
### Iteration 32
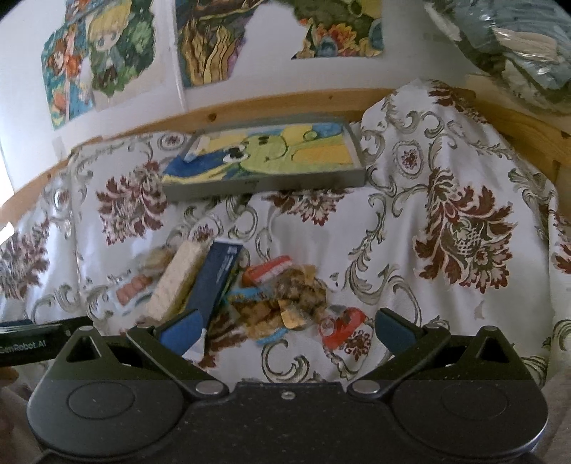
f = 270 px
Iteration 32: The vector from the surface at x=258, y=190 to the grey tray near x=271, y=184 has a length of 0.026 metres.

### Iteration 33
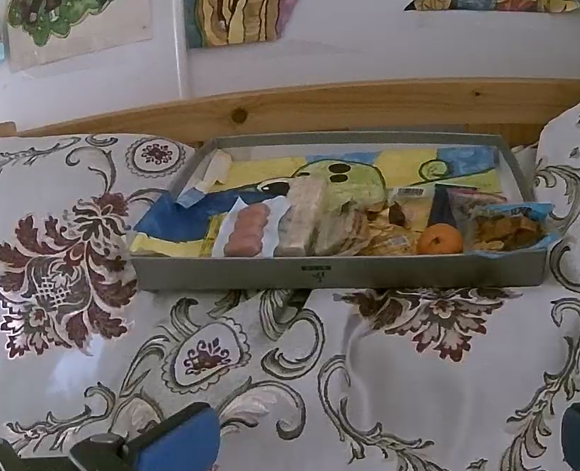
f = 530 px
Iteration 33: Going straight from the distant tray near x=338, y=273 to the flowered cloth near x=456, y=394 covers 0.136 metres.
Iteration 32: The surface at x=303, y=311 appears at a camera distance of 0.283 metres.
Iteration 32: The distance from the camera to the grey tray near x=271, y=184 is 0.419 metres.
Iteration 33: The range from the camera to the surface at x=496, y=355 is 0.339 metres.
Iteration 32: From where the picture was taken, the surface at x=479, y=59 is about 0.317 metres away.
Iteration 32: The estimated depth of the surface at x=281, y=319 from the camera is 0.295 metres.
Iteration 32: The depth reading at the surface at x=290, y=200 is 0.413 metres.
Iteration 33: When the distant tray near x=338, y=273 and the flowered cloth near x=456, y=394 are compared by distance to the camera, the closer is the flowered cloth.
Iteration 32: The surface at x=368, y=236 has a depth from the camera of 0.373 metres.
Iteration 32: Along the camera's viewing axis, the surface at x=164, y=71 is 0.548 metres out.
